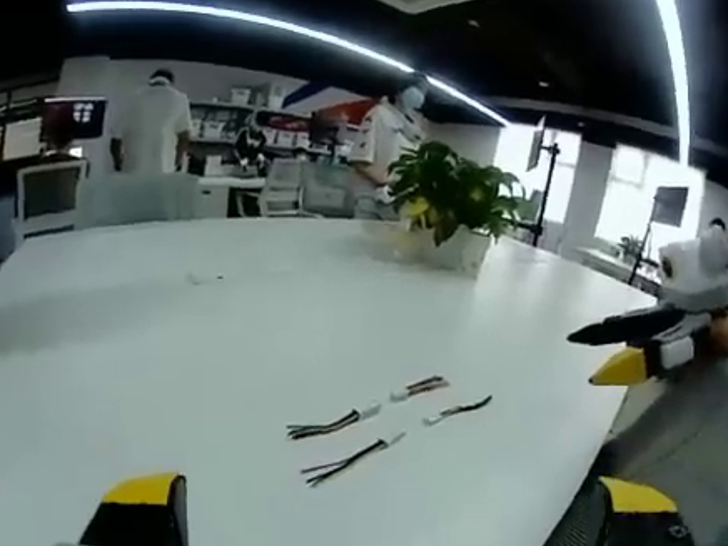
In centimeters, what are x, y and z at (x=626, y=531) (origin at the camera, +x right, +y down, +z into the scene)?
(6.7, 6.5, 5.3)

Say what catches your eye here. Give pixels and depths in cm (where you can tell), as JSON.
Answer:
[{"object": "potted plant", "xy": [449, 197], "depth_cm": 84.5}, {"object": "cables", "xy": [326, 428]}, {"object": "white table", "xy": [117, 338], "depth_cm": 35.3}]

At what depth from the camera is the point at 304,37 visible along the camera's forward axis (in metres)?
4.40

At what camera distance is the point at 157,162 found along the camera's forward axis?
7.614 feet

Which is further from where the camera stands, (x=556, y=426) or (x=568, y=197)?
(x=568, y=197)

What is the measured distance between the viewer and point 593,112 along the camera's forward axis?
4.35 m

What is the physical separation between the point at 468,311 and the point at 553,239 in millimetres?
5421

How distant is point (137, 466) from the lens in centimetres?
19.4

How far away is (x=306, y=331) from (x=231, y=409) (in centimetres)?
18.3

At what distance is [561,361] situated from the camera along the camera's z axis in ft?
1.57

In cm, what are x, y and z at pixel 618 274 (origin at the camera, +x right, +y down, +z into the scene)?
(248.3, -6.3, 282.0)

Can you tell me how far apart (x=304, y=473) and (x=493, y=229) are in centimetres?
79.6

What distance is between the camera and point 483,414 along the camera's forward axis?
1.078 feet

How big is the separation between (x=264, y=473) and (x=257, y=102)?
6.35 metres

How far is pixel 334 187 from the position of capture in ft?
10.69

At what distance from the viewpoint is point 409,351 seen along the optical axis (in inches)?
17.50

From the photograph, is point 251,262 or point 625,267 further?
point 625,267

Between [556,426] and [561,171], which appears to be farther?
[561,171]
